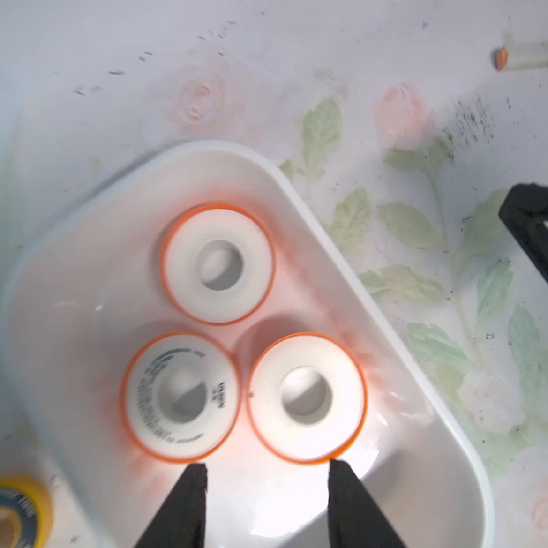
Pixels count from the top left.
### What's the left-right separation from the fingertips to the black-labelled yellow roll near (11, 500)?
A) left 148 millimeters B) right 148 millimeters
A

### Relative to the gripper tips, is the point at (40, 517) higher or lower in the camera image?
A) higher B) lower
B

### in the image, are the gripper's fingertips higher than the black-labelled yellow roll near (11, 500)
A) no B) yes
B

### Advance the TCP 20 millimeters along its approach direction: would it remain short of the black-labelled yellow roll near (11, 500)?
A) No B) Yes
B

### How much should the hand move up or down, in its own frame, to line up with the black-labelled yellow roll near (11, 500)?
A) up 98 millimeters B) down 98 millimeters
B

